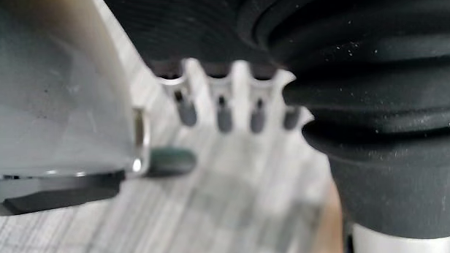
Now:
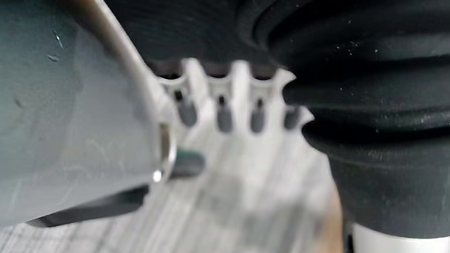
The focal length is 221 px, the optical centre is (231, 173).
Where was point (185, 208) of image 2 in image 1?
[177, 207]
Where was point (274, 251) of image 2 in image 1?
[271, 251]
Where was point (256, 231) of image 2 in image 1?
[252, 230]
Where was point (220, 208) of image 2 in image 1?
[214, 206]
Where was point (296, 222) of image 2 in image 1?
[294, 220]
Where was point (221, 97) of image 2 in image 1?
on the gripper
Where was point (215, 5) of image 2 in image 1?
on the gripper
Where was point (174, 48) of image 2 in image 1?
on the gripper
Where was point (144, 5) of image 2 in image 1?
on the gripper
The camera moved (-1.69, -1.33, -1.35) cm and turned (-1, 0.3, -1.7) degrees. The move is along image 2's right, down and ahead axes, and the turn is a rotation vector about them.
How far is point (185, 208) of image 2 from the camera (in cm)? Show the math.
In image 1: (177, 207)
Lens distortion: small
With the camera's turn undone = (177, 207) rotated by (1, -0.3, 1.7) degrees = (175, 201)
Shift in x = 175 - 185 = -10 px
Pixels from centre = 175 - 231 = -56 px
Depth = (focal length · move right - pixels from centre · move ahead) / shift = (221 · (-1.69) - (-56) · (-1.35)) / (-10) = (-373.49 - 75.6) / (-10) = -449.09 / (-10) = 44.9 cm
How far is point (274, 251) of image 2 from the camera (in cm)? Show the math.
In image 1: (271, 251)
Lens distortion: small
With the camera's turn undone = (271, 251) rotated by (1, -0.3, 1.7) degrees = (267, 248)
Shift in x = 267 - 274 = -7 px, too small to triangulate
Depth by eye ≈ 49.3 cm
